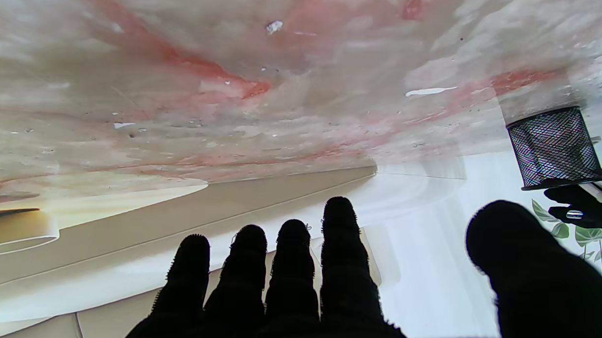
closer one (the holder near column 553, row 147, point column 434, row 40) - point column 434, row 40
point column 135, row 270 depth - 417 millimetres
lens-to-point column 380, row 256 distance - 560 millimetres
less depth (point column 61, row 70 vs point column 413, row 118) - point column 61, row 70
